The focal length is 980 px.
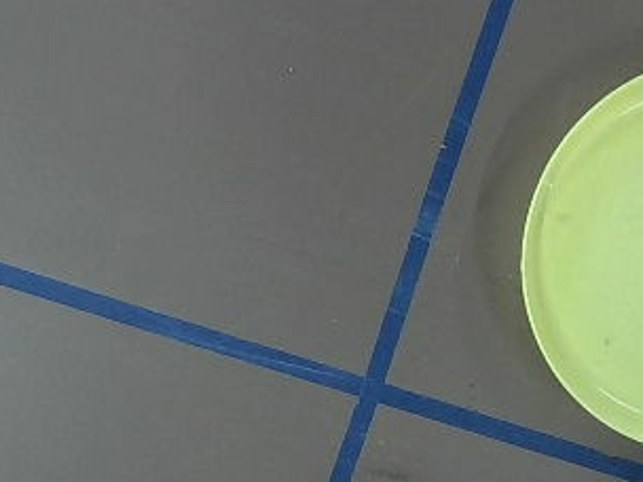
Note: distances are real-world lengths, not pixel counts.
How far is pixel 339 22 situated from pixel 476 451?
0.211 meters

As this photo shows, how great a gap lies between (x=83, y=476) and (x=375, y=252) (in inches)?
6.77

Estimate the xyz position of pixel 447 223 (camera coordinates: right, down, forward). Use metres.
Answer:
(0.059, -0.008, 0.459)

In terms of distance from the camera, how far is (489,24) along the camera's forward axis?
45.6 centimetres

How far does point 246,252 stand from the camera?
0.451 metres

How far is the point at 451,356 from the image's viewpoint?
462 mm

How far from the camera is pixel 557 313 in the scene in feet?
1.503

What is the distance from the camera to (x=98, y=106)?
0.442 metres

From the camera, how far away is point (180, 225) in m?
0.448

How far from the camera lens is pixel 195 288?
0.450 m

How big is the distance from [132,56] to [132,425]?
169mm

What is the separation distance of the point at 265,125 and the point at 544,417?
192 mm

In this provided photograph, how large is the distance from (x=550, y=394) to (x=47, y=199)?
0.828 feet

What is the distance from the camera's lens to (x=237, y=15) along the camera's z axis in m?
0.446

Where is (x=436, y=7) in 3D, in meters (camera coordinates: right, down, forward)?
(0.052, -0.106, 0.454)

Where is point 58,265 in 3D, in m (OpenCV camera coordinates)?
(-0.120, 0.011, 0.444)

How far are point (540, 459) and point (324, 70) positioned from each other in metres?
0.211

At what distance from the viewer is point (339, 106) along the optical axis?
45.2cm
